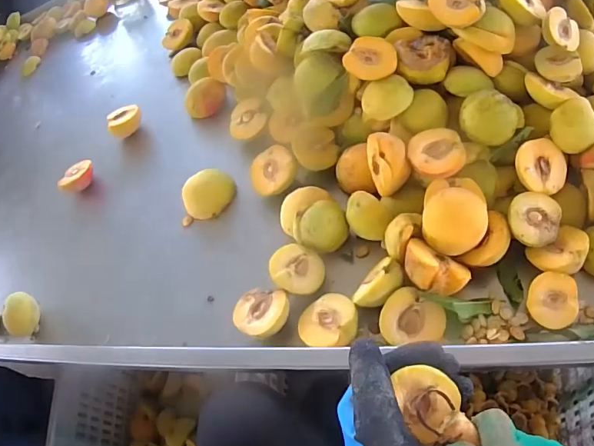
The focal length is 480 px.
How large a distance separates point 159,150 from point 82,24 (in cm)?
62.2

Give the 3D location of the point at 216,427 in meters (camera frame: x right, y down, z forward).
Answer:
(-0.084, 0.192, 0.424)

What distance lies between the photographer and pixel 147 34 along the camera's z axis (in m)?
1.020

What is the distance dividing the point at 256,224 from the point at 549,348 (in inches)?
14.92

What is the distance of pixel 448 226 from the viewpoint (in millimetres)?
460

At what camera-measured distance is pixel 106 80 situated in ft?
3.090

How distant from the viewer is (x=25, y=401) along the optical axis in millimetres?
653

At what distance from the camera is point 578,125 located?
452 mm

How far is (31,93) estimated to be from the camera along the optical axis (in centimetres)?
103.2

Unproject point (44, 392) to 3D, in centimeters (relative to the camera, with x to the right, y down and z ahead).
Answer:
(-44.5, 25.8, 69.0)

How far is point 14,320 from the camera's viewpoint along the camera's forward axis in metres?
0.602

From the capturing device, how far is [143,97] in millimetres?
865

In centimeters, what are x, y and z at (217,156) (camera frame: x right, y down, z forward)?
(-12.1, -10.1, 70.6)

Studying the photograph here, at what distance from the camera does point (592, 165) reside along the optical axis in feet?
1.491
